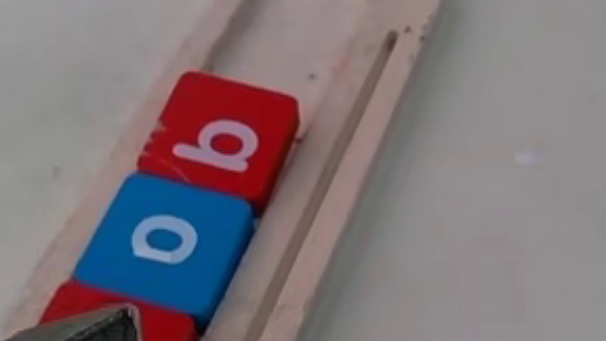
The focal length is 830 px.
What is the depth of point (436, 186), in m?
0.214
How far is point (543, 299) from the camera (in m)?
0.197
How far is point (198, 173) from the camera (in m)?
0.198
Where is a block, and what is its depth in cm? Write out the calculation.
Position in the image: (226, 133)
Endpoints: (163, 115), (284, 158)
Apparent span = √((284 − 163)² + (158 − 115)²) = 128 px
Actual span ≈ 3.2 cm
Depth = focal length × actual span / apparent span = 830 × 3.2 / 128 = 20.8 cm
